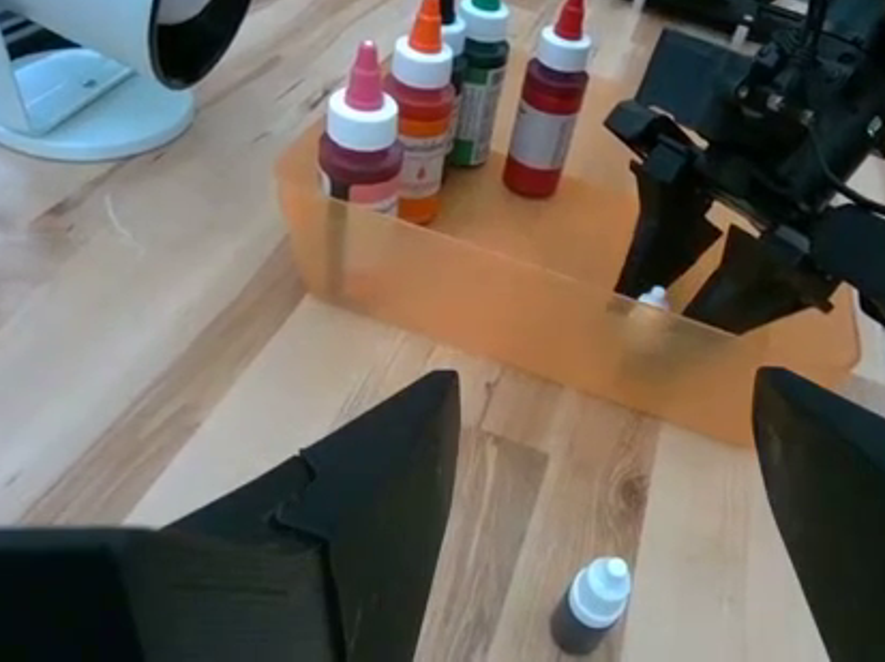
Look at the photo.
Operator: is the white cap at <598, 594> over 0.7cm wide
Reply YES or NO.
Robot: YES
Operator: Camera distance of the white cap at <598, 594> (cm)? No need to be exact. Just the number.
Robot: 21
